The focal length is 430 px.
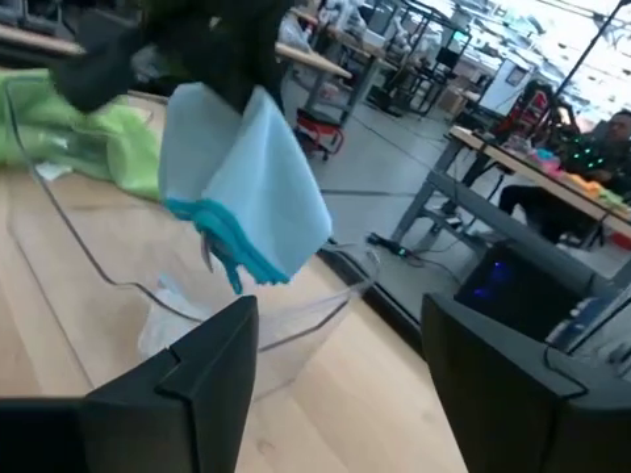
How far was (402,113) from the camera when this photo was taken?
5.447m

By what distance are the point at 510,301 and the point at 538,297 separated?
0.134 m

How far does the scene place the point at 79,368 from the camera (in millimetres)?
241

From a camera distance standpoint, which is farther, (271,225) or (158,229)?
(158,229)

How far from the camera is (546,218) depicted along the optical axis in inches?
109.95

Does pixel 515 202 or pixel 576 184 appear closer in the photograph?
pixel 576 184

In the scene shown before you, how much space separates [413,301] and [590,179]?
1.377 meters

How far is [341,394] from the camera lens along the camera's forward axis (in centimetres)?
31.9

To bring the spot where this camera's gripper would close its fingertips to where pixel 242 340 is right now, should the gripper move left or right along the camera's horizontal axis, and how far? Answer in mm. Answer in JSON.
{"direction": "left", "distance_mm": 21}

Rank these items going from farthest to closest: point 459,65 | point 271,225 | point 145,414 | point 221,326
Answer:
point 459,65, point 271,225, point 221,326, point 145,414

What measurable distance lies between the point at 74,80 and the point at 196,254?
8.40 inches

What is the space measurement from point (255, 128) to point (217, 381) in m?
0.203

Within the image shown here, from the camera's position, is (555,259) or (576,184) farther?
(576,184)

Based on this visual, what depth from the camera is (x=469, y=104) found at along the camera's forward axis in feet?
17.241

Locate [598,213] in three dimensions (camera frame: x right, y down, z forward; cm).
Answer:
(141.6, -11.6, 217.0)

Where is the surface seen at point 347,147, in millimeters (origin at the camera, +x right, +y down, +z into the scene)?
(321, -907, 4358)

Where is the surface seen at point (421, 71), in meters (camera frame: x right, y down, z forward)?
(1.305, -2.052, 5.321)

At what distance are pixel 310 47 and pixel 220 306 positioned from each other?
11.207 feet

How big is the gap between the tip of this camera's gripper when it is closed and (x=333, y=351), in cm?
26.0

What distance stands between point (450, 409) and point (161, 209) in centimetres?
38.1

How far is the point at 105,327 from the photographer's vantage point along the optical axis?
0.272m

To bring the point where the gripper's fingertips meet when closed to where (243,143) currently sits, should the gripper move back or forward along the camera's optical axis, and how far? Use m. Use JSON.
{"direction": "forward", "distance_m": 0.140}

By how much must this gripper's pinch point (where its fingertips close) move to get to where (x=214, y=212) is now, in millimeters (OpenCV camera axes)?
(-63, -33, 130)

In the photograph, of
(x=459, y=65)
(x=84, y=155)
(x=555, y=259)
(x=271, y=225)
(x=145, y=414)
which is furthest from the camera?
(x=459, y=65)

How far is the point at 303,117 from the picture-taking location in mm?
3520

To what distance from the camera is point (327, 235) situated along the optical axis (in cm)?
30.0

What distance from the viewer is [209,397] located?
6.6 cm
